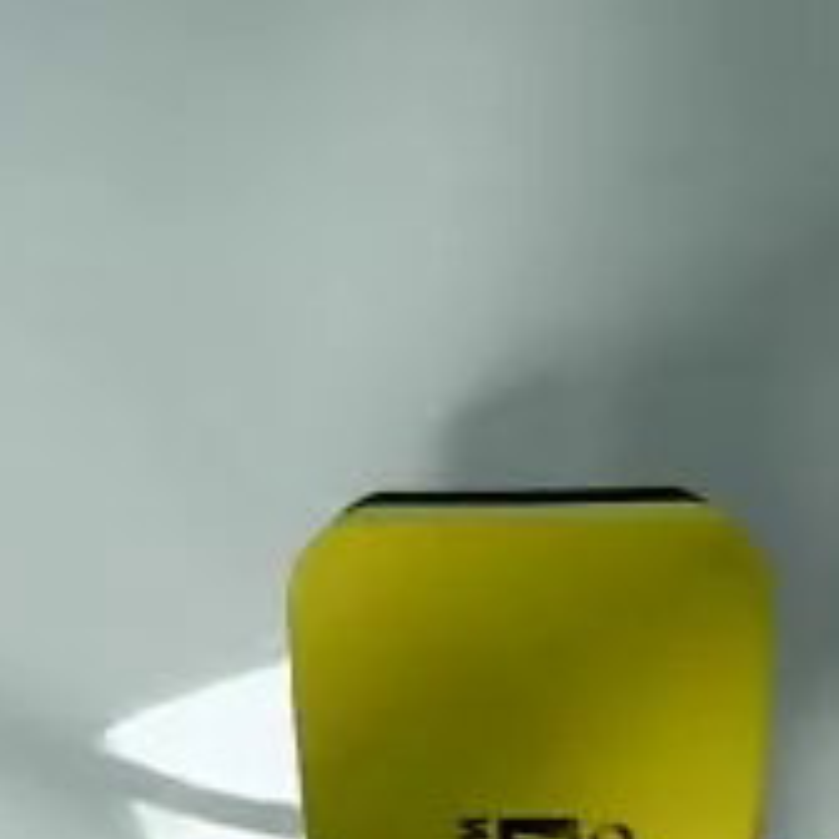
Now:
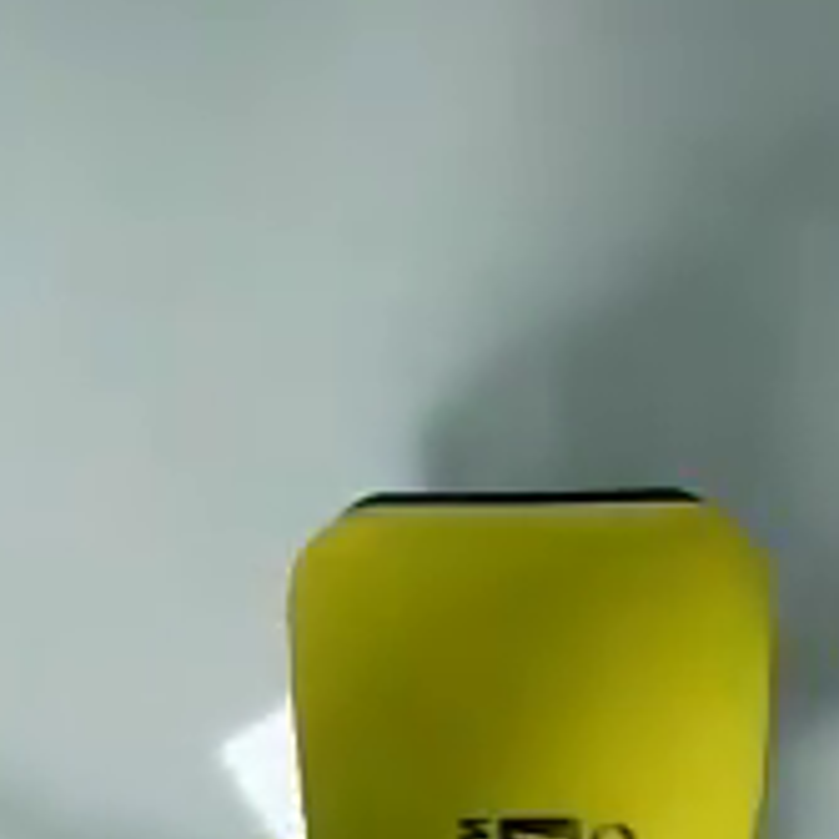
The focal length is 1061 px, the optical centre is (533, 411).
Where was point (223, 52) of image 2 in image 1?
[492, 78]
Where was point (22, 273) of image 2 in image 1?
[236, 243]
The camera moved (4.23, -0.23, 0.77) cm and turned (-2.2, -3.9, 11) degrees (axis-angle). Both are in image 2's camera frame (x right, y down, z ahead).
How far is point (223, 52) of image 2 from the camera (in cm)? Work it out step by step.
Match in image 1: (492, 78)
Lens distortion: too large to triangulate
Depth by eye ≈ 15.4 cm
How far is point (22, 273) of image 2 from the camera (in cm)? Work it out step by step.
Match in image 1: (236, 243)
Lens distortion: too large to triangulate
Depth by eye ≈ 15.8 cm
